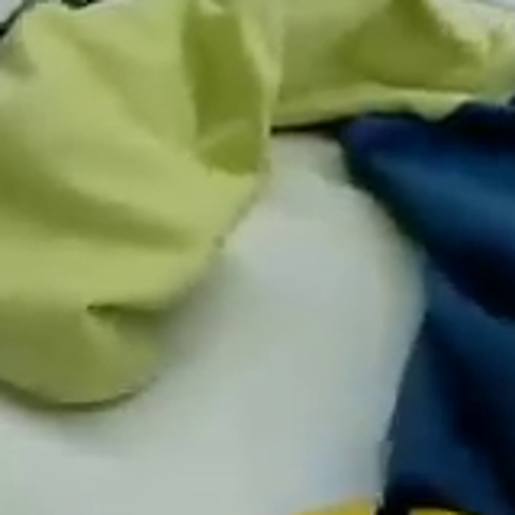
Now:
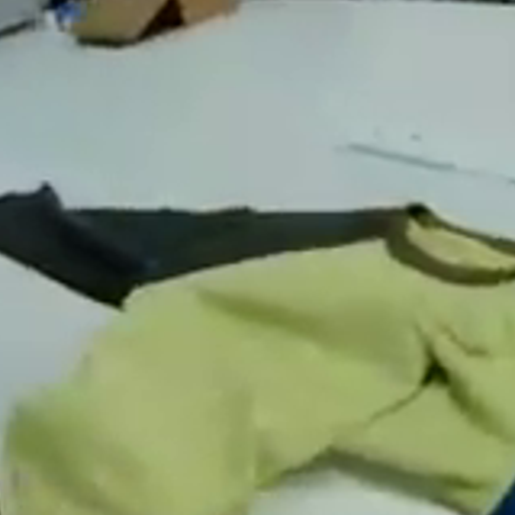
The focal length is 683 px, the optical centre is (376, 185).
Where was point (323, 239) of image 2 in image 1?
hidden
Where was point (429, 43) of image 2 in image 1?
out of view
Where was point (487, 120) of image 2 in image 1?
out of view
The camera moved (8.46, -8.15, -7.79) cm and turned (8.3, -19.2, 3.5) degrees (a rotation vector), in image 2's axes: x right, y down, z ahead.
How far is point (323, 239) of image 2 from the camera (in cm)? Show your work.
In image 1: hidden, so can't triangulate
Estimated depth ~ 49.5 cm
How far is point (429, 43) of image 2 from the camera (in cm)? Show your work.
In image 1: out of view, so can't triangulate
Estimated depth ~ 97.5 cm
